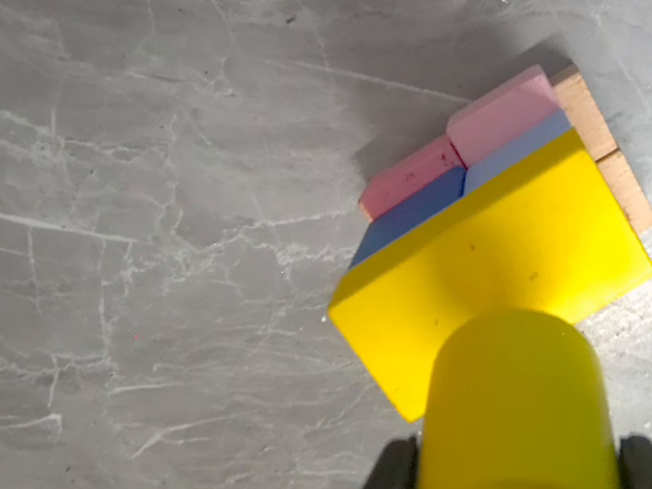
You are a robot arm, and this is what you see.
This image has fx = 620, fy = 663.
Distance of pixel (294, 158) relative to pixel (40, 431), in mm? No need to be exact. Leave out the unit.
133
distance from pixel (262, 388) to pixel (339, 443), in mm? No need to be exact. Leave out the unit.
33
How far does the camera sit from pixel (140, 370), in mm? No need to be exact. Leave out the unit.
250
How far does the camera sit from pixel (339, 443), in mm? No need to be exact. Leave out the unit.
244
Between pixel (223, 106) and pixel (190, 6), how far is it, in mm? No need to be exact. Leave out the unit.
29
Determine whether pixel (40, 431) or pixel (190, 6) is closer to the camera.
pixel (190, 6)
